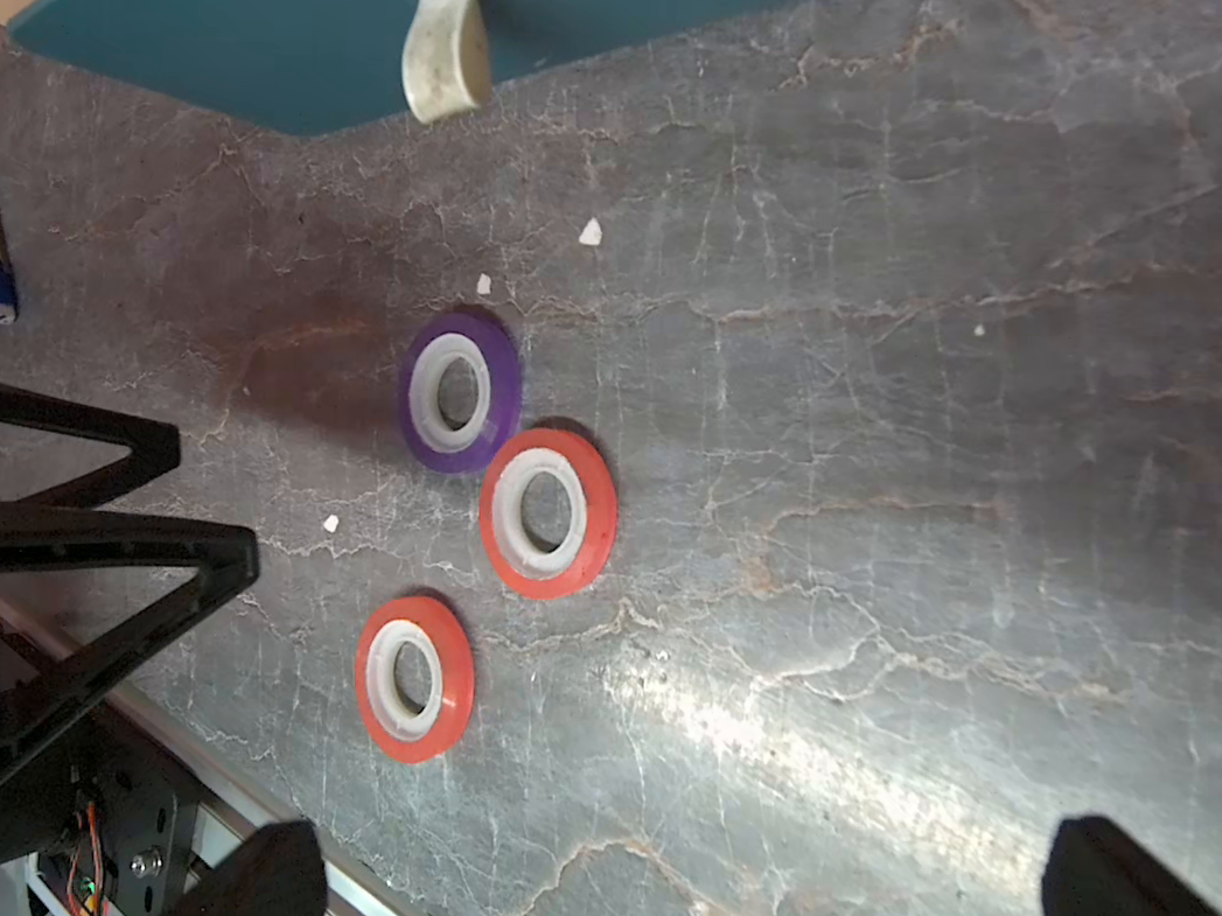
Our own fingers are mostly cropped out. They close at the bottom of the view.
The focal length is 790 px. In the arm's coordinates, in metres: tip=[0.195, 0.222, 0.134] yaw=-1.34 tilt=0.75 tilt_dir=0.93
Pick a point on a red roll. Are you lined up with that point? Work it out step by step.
Red roll: pixel (417, 623)
Going straight down, the gripper lands at: (927, 671)
Offset right in the image ≈ -0.176 m
Offset up in the image ≈ -0.001 m
Image right, in the arm's axes = (cos(yaw), sin(yaw)) = (cos(-1.34), sin(-1.34)) = (0.229, -0.973)
Image up, in the arm's axes = (-sin(yaw), cos(yaw)) = (0.973, 0.229)
Move = offset right × image right + offset up × image up = -0.176 × (0.229, -0.973) + (-0.001) × (0.973, 0.229) = (-0.041, 0.171) m
New position = tip + move = (0.195, 0.222) + (-0.041, 0.171) = (0.154, 0.393) m
Length of the move = √((-0.041)² + 0.171²) = 0.176 m
Lined up (within 0.02 m)? 0.176 ≥ 0.02, so no
